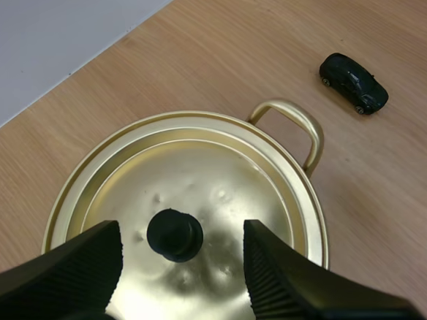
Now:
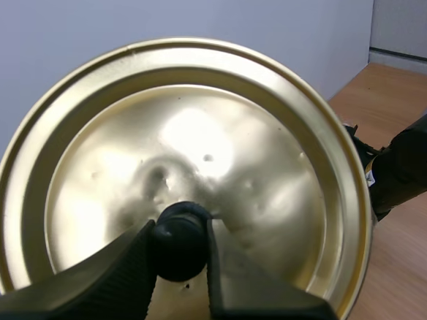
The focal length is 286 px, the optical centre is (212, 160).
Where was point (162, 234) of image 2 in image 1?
moved
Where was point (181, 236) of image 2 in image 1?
moved
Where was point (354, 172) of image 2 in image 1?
moved
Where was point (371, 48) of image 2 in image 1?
out of view
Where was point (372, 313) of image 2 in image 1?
[383, 232]
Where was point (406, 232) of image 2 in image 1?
out of view
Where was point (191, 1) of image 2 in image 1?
out of view
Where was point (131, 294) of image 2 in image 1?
on the gripper
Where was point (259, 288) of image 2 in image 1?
on the gripper
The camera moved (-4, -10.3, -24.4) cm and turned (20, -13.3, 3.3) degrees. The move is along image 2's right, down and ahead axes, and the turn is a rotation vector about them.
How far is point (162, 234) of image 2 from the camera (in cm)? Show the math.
Same point in image 1: it moved, so can't triangulate
Depth ~ 10.9 cm
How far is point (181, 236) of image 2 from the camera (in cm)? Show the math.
Same point in image 1: it moved, so can't triangulate
Depth ~ 10.9 cm
